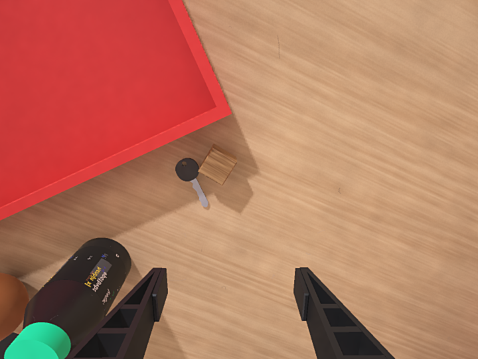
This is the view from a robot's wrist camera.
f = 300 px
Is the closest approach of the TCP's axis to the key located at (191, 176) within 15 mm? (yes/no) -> no
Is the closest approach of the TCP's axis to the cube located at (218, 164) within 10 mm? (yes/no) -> no
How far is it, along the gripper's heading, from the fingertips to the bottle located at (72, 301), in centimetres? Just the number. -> 4.9
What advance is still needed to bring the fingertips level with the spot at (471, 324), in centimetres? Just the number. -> 12.9
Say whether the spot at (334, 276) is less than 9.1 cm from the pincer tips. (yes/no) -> no
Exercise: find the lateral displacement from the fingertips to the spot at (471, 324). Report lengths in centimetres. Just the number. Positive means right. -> +24.0
